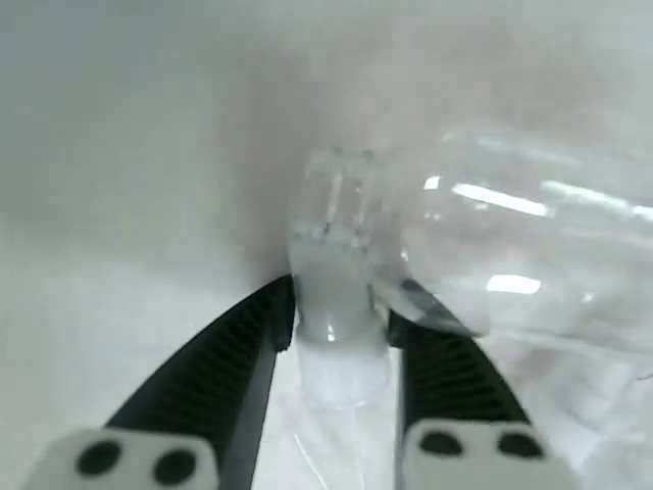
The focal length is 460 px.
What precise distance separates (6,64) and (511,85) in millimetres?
127

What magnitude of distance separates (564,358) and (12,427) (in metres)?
0.191

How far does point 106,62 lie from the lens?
0.113 meters

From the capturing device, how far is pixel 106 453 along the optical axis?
0.235ft

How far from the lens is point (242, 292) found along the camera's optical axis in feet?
0.465

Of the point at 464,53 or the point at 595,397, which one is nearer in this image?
the point at 464,53

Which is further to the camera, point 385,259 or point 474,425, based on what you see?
point 385,259

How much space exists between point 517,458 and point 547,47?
98 millimetres

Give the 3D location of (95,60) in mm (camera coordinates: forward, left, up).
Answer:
(113, 59, 45)

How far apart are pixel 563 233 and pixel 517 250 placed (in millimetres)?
14

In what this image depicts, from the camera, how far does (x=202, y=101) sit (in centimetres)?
11.8

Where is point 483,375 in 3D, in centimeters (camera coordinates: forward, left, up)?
(9.9, -3.2, -2.8)

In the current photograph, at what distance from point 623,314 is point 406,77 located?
10.4cm

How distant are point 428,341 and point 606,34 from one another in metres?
0.089

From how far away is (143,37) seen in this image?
11.1cm

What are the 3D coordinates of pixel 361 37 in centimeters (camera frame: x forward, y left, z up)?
(11.3, -0.6, 5.1)

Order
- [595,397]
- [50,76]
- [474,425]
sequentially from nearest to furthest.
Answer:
[474,425] < [50,76] < [595,397]

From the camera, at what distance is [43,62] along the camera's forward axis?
0.369ft

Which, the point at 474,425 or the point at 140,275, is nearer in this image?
the point at 474,425

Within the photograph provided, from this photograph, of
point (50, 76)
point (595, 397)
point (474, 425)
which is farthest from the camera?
point (595, 397)

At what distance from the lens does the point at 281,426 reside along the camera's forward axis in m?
0.164

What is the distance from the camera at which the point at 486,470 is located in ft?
0.236

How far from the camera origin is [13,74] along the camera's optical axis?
0.372 ft
